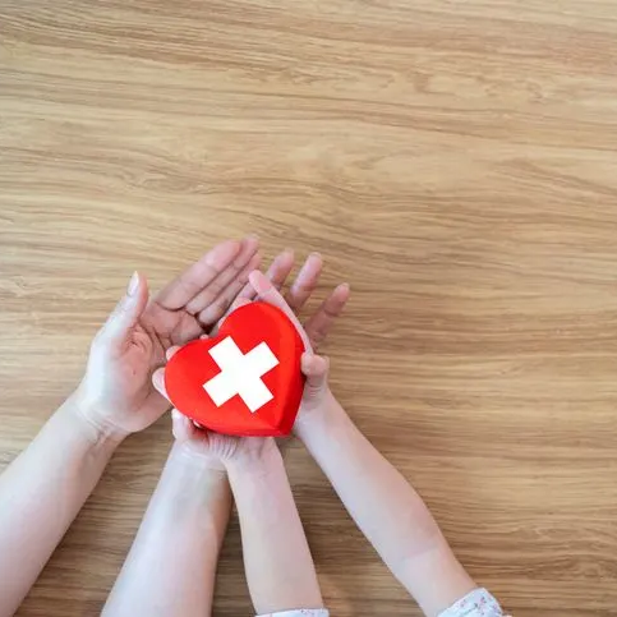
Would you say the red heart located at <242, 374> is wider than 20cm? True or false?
False.
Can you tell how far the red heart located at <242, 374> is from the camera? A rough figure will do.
Somewhere near 87cm.
